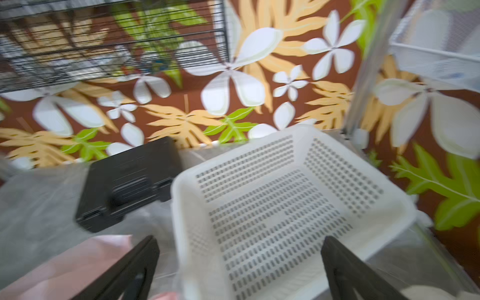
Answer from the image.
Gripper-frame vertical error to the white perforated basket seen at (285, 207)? Down 18.9 cm
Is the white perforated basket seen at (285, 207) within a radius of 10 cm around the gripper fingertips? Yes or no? No
